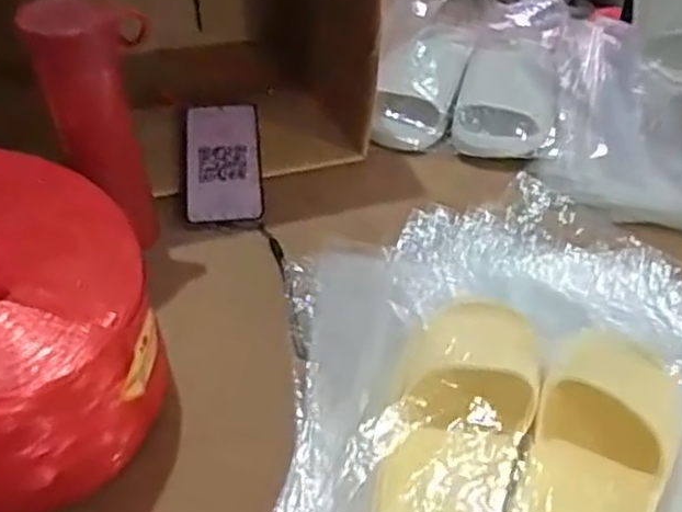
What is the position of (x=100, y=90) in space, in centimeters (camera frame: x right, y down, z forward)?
(-18.5, -12.7, 58.8)

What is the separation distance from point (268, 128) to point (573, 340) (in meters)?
0.41

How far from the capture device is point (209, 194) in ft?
2.47

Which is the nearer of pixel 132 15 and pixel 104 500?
pixel 104 500

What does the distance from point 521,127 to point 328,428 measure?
452 millimetres

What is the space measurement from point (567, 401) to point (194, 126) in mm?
501

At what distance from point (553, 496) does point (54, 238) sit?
0.39 meters

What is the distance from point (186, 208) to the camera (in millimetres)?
740

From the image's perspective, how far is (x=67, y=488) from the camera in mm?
512

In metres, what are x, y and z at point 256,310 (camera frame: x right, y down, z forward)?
(-0.075, 0.049, 0.652)

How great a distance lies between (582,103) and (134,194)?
0.55 m

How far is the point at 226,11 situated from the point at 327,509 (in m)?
0.71

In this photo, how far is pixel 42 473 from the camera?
49.1 cm

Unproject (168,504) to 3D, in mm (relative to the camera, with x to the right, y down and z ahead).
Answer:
(-124, 180, 525)

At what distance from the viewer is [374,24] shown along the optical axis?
0.73m

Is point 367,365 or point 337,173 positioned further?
point 337,173

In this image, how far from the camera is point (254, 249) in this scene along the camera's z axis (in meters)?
0.71

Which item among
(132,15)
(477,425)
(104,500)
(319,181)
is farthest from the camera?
(319,181)

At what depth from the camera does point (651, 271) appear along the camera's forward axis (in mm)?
660

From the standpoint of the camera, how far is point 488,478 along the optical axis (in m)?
0.44

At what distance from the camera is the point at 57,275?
1.685 ft

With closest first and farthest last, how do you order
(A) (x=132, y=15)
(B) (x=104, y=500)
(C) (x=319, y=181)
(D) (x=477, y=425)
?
(D) (x=477, y=425) < (B) (x=104, y=500) < (A) (x=132, y=15) < (C) (x=319, y=181)

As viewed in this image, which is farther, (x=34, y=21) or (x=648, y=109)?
(x=648, y=109)
